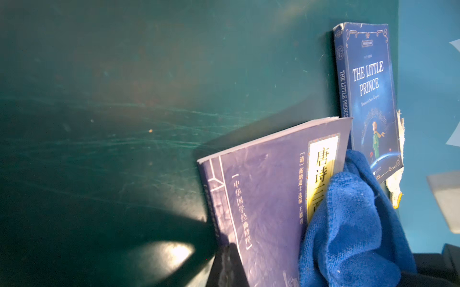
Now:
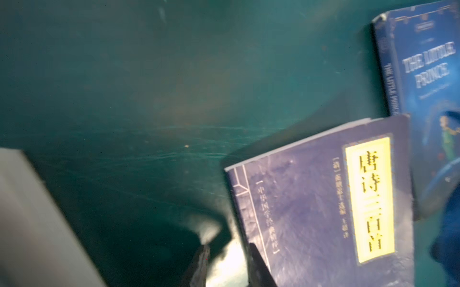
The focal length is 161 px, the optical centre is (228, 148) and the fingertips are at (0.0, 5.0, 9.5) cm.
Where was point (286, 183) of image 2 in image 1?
[260, 176]
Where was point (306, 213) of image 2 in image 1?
[275, 205]
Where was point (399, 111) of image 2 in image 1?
[348, 114]
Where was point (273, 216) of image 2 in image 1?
[247, 210]
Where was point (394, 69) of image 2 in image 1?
[346, 76]
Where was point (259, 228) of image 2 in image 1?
[233, 224]
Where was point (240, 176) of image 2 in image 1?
[215, 169]
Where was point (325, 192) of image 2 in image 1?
[291, 184]
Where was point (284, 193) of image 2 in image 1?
[257, 186]
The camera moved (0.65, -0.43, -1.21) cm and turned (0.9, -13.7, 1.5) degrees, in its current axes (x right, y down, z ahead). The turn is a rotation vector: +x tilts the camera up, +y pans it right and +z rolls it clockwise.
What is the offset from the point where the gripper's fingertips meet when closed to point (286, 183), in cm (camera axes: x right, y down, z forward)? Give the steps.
Same point in image 1: (260, 176)
Lens distortion: small
With the camera's turn undone = (260, 176) rotated by (-0.9, 13.7, -1.5) degrees = (304, 180)
Disparity in x = 304 - 286 = 18 px
Pixels from centre = 304 - 228 = 76 px
Depth = (focal length × move right - pixels from centre × move ahead) / disparity = (161 × 0.65 - 76 × (-1.21)) / 18 = (104.65 - (-91.96)) / 18 = 196.61 / 18 = 10.9 cm
Right of the camera ≈ 4.0 cm
Down from the camera ≈ 2.2 cm
From the fingertips = (right, down, depth) - fingertips = (4.0, 2.2, 10.9) - (0.0, 5.0, 9.5) = (4.0, -2.8, 1.4) cm
Would the fingertips close on that exact spot? no
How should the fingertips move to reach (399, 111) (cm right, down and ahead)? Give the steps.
Same point in image 1: (348, 114)
Lens distortion: small
With the camera's turn undone = (348, 114) rotated by (-0.9, 13.7, -1.5) degrees = (421, 104)
Disparity in x = 421 - 399 = 22 px
Pixels from centre = 421 - 228 = 193 px
Depth = (focal length × move right - pixels from centre × move ahead) / disparity = (161 × 0.65 - 193 × (-1.21)) / 22 = (104.65 - (-233.53)) / 22 = 338.18 / 22 = 15.4 cm
Right of the camera ≈ 16.5 cm
Down from the camera ≈ -3.4 cm
From the fingertips = (right, down, depth) - fingertips = (16.5, -3.4, 15.4) - (0.0, 5.0, 9.5) = (16.5, -8.4, 5.9) cm
Would the fingertips close on that exact spot? no
